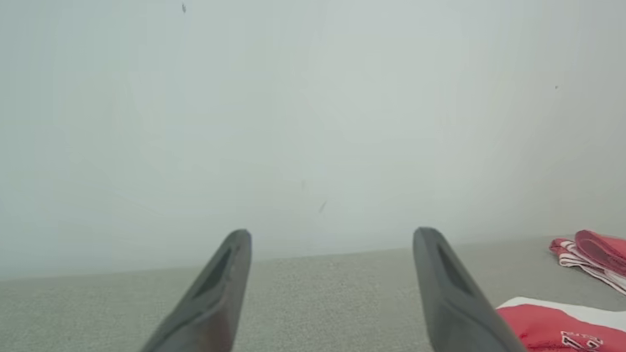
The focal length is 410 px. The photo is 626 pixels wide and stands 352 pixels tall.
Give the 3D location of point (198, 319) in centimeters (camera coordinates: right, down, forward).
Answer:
(-2.3, 2.8, 7.8)

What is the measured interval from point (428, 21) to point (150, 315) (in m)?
0.499

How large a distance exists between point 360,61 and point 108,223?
1.267ft

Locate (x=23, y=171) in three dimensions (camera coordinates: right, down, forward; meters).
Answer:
(-0.330, -0.005, 0.471)

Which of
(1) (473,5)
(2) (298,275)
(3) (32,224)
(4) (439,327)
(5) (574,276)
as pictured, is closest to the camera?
(4) (439,327)

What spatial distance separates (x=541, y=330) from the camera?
0.227m

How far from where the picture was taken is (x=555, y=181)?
72.7 centimetres

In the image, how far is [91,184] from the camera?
497 mm

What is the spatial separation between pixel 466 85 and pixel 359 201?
0.234 metres

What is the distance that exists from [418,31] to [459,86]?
104mm

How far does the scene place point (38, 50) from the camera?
0.449 m

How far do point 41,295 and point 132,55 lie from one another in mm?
274

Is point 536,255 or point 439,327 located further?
point 536,255

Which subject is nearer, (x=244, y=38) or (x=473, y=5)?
(x=244, y=38)

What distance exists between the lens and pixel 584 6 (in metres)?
0.637

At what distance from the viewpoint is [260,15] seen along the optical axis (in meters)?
0.506

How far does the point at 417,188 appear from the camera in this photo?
64.1 centimetres

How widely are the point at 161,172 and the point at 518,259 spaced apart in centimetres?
45.4

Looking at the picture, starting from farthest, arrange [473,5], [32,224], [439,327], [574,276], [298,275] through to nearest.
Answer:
[473,5] → [32,224] → [574,276] → [298,275] → [439,327]

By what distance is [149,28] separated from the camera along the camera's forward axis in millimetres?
475

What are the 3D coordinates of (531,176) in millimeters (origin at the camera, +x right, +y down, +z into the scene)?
(385, 1, 705)

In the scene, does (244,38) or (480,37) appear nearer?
(244,38)

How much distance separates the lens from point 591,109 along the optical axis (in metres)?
0.701
